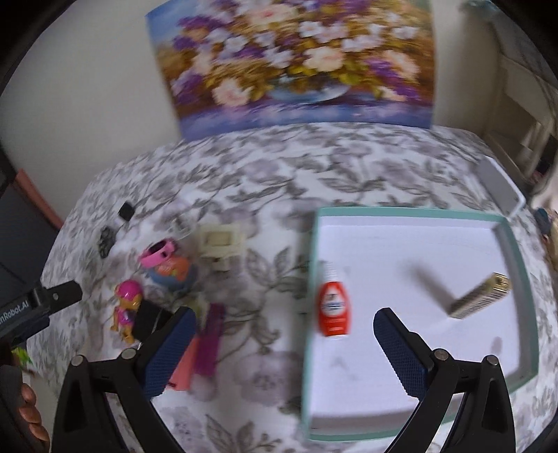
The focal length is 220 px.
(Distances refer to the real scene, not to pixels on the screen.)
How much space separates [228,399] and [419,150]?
1.551 ft

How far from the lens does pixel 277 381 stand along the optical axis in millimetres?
173

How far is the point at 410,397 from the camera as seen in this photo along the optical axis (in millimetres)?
137

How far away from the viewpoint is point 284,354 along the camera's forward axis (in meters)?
0.187

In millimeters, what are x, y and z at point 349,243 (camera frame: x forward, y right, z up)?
(235, 75, 2)

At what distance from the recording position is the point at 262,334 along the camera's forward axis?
200 millimetres

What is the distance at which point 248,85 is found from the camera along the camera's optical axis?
34.5 cm

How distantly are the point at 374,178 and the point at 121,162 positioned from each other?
724mm

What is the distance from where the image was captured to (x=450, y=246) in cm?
20.8

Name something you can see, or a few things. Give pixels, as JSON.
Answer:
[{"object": "tray", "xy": [516, 251]}]

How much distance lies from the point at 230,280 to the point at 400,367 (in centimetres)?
20.0

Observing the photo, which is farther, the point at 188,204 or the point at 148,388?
the point at 188,204

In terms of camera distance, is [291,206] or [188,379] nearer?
[188,379]

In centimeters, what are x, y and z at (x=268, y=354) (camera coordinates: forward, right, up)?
(18.8, -1.4, -10.6)

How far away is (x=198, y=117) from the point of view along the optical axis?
40.4 centimetres

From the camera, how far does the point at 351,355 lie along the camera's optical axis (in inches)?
6.81

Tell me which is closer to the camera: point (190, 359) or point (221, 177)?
point (190, 359)

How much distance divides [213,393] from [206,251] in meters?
0.158
